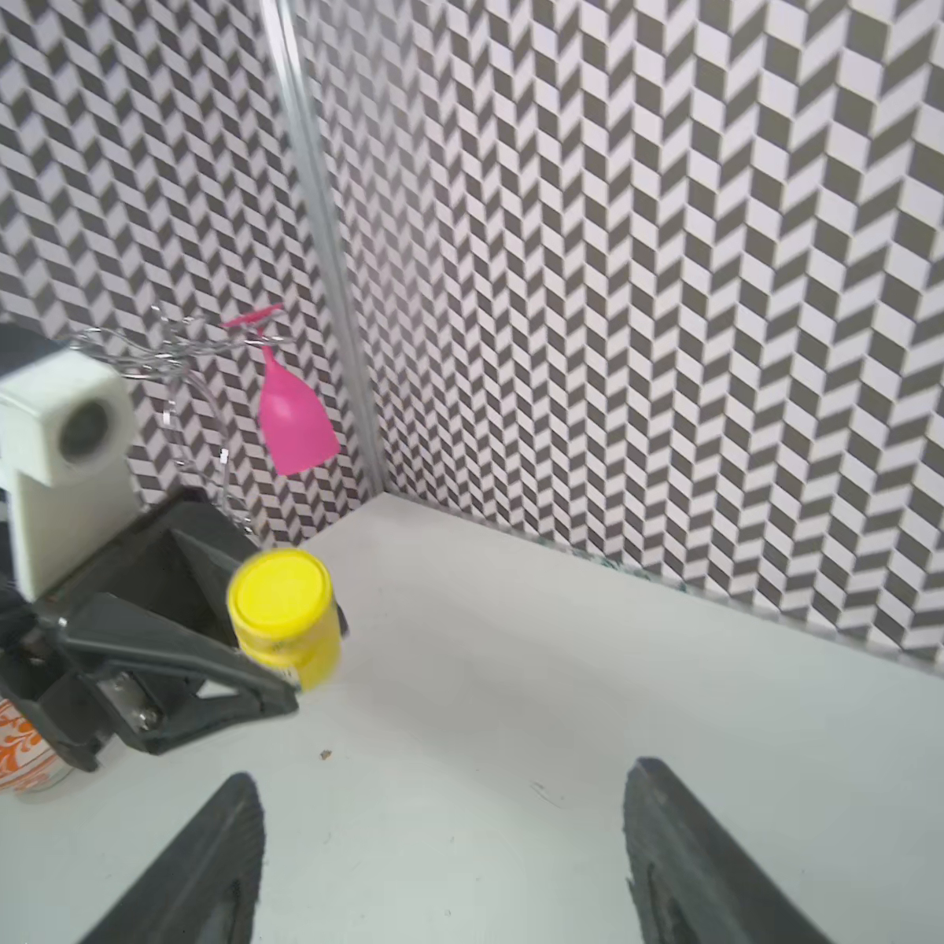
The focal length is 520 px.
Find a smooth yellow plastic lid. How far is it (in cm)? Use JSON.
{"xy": [280, 595], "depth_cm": 16.9}
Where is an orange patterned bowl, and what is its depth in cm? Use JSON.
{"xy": [1, 755], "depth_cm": 49.7}
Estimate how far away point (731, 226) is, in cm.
42.9
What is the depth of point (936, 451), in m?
0.397
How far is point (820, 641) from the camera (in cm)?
52.9
